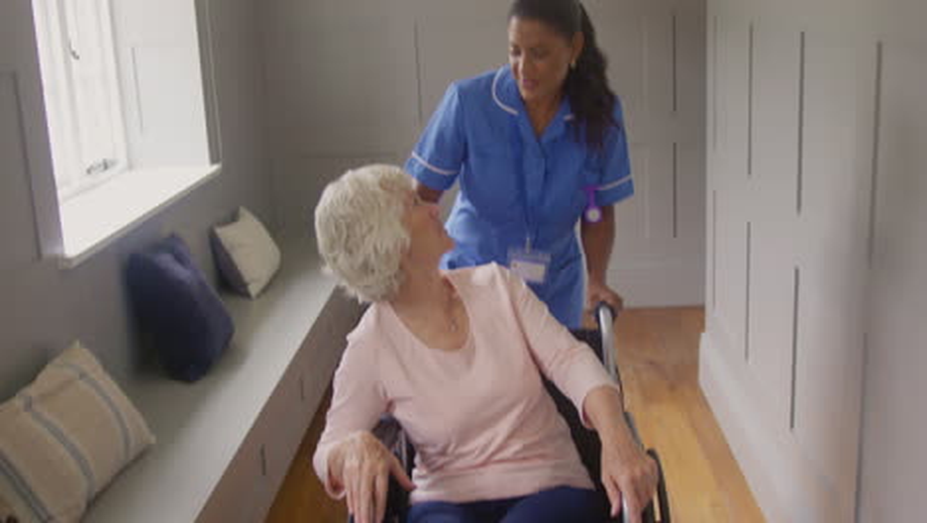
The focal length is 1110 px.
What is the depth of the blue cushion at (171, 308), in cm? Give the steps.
Endpoints: (135, 251), (207, 373)
Actual size ≈ 38.3 cm
Size in pixels = √((207 − 135)² + (373 − 251)²) = 142 px
Distance = focal length × actual size ÷ size in pixels = 1110 × 38.3 ÷ 142 = 299.4 cm
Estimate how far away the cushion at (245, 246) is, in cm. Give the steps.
Endpoints: (212, 226), (261, 293)
Actual size ≈ 28.1 cm
Size in pixels = √((261 − 212)² + (293 − 226)²) = 83 px
Distance = focal length × actual size ÷ size in pixels = 1110 × 28.1 ÷ 83 = 375.8 cm
